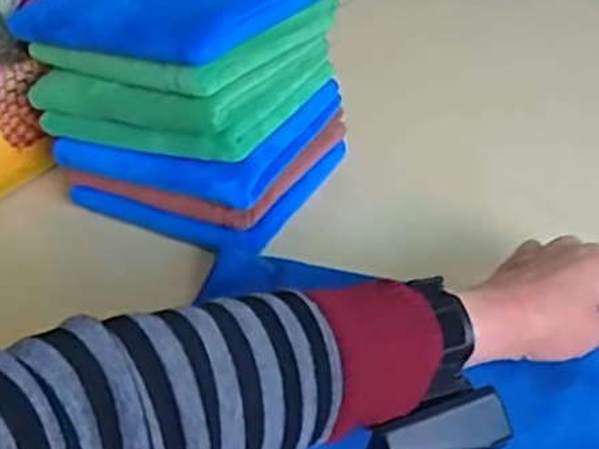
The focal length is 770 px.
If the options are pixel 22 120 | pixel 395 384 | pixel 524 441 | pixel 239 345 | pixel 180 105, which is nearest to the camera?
pixel 239 345

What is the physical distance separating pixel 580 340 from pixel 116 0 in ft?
1.20

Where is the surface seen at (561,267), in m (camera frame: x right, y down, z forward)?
(0.152, 0.025, 0.438)

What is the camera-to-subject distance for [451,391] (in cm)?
39.1

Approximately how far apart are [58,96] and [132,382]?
0.35 meters

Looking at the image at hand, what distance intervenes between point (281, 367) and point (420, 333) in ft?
0.28

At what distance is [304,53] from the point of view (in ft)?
1.94

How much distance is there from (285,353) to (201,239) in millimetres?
266

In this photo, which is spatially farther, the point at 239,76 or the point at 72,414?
the point at 239,76

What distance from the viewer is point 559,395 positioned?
0.46 m

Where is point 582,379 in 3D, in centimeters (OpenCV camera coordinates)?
(17.5, 9.6, 47.0)

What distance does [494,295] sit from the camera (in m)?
0.41

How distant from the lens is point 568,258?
1.467 ft

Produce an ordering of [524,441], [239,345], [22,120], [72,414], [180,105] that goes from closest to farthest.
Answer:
[72,414] → [239,345] → [524,441] → [180,105] → [22,120]

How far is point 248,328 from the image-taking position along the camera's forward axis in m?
0.33

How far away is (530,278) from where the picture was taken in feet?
1.42

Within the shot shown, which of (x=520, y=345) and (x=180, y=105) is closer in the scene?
(x=520, y=345)

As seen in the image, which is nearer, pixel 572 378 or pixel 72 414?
pixel 72 414

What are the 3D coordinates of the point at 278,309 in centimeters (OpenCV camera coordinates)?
(-0.9, 3.8, 34.5)

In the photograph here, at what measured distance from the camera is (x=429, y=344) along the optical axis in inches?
14.98

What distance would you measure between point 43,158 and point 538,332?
0.47 m

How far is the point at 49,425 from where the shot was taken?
0.870 ft

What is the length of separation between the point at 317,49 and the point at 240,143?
0.13 m
